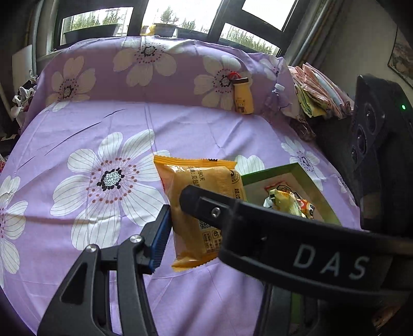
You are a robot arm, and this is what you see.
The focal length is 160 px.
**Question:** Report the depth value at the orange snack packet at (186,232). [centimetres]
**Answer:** 10.2

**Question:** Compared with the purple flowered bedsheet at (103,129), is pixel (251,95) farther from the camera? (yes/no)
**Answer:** Yes.

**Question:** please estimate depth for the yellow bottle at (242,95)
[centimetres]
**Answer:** 51.3

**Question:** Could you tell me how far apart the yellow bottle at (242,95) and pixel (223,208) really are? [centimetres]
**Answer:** 53.9

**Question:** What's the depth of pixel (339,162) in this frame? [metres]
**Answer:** 0.575

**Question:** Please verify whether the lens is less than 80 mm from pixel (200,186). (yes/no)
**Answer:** No.

